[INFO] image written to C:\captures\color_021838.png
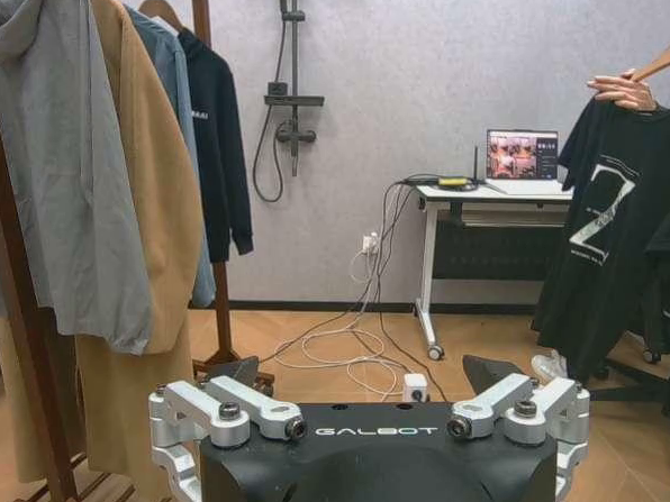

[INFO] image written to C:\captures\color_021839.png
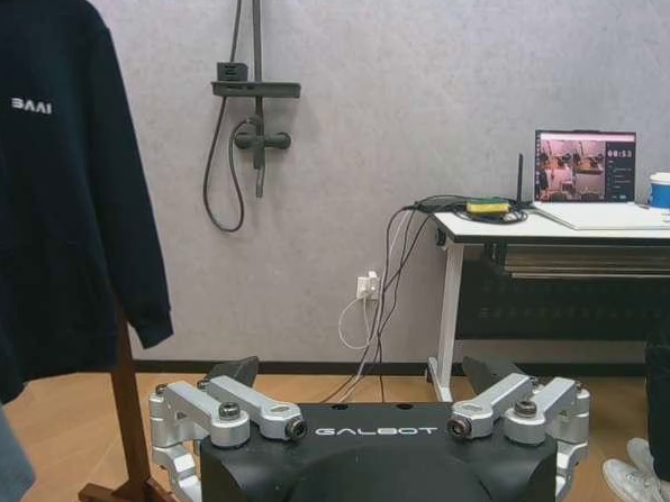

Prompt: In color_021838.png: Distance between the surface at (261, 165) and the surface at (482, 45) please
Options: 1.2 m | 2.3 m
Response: 1.2 m

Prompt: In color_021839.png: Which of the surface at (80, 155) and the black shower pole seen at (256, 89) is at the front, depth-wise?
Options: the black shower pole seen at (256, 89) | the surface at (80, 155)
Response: the surface at (80, 155)

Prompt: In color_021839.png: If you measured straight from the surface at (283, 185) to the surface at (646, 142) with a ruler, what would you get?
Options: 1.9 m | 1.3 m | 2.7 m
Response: 1.3 m

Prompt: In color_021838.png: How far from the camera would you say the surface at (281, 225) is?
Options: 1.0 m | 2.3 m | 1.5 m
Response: 2.3 m

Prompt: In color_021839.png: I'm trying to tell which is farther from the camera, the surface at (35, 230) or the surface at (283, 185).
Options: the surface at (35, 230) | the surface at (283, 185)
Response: the surface at (283, 185)

